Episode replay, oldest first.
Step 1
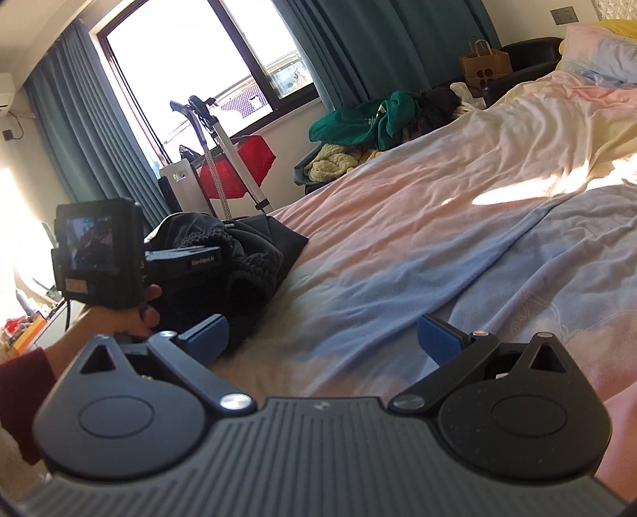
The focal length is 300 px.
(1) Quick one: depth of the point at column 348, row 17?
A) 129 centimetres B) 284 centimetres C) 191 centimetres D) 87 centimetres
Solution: A)
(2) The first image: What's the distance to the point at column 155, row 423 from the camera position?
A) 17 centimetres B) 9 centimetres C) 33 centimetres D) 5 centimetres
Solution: D)
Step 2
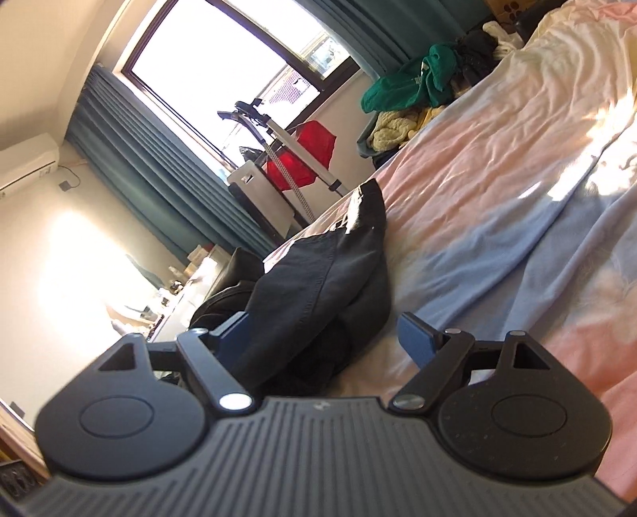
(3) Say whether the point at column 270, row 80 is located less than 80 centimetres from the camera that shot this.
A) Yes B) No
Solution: B)
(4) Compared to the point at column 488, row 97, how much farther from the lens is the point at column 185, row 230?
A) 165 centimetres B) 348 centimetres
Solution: A)
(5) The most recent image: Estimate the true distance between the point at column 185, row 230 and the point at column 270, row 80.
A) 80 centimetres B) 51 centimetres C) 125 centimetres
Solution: C)
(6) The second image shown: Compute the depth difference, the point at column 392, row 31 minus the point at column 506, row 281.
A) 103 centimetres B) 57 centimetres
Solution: A)
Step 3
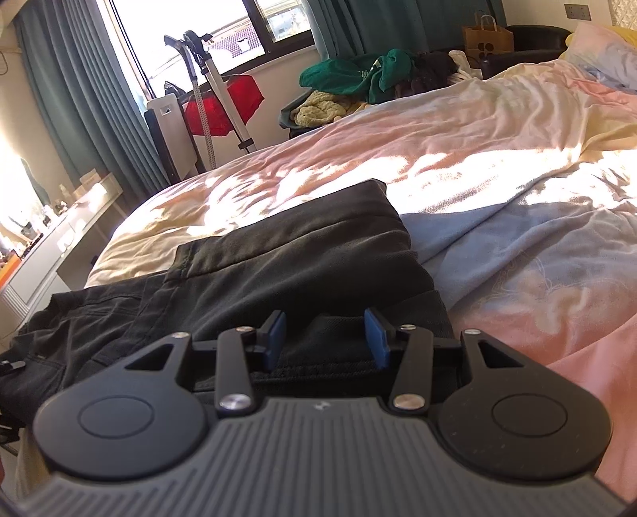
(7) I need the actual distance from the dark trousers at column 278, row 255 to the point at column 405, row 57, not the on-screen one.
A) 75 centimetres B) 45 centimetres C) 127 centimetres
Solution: C)
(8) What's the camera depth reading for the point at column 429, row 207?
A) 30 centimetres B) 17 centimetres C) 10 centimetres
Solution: A)
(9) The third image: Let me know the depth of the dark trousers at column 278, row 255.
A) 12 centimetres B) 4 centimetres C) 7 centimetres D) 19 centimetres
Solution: D)
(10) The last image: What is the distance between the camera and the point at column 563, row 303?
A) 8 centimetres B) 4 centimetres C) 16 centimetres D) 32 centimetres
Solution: C)
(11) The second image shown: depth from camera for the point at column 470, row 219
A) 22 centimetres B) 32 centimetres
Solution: B)
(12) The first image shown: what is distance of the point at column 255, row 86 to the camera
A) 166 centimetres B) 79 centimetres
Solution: A)
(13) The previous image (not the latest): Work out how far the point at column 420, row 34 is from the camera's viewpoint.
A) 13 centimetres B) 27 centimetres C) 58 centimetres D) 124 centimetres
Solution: D)
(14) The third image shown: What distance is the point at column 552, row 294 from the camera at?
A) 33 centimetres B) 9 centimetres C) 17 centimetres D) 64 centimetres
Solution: C)
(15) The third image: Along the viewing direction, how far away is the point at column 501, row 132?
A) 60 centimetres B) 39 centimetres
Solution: B)
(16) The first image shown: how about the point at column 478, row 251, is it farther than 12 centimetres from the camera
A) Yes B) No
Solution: A)
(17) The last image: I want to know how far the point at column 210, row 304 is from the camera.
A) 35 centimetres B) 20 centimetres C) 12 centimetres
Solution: B)
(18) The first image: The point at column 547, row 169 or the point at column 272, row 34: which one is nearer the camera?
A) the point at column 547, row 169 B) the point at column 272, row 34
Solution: A)
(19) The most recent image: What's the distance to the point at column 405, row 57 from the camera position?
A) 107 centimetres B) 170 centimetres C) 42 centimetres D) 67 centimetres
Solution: A)
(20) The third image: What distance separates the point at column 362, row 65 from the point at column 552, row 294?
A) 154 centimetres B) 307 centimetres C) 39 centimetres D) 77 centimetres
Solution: A)
